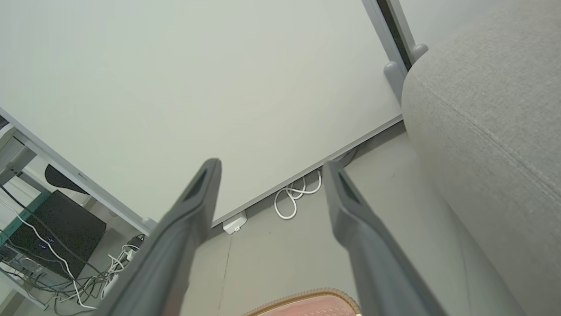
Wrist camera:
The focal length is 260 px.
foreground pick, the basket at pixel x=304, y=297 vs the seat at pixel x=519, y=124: The seat
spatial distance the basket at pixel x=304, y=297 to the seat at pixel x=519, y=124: 400 mm
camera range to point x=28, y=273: 1360 mm
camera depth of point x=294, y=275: 690 mm
